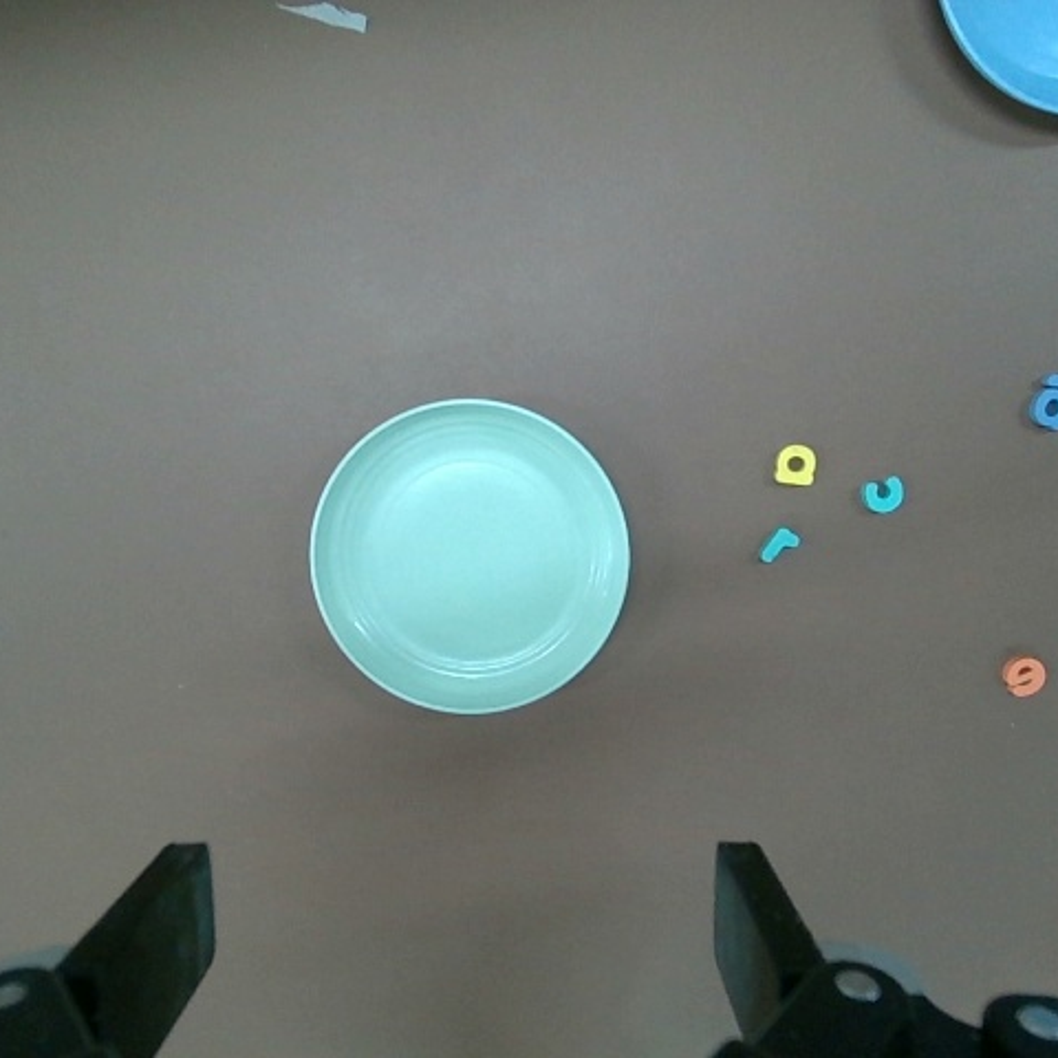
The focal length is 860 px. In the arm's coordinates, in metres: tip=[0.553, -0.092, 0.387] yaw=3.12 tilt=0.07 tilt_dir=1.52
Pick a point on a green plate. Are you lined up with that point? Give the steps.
Green plate: pixel (472, 554)
Where the gripper would land: (505, 539)
Offset right in the picture ≈ -0.022 m
Offset up in the picture ≈ -0.009 m
Picture right, in the arm's axes = (cos(yaw), sin(yaw)) = (cos(3.12), sin(3.12)) = (-1.000, 0.022)
Picture up, in the arm's axes = (-sin(yaw), cos(yaw)) = (-0.022, -1.000)
Move = offset right × picture right + offset up × picture up = -0.022 × (-1.000, 0.022) + (-0.009) × (-0.022, -1.000) = (0.022, 0.009) m
New position = tip + move = (0.553, -0.092) + (0.022, 0.009) = (0.575, -0.083) m
Length of the move = √(0.022² + 0.009²) = 0.024 m
Lined up (within 0.02 m)? 0.024 ≥ 0.02, so no
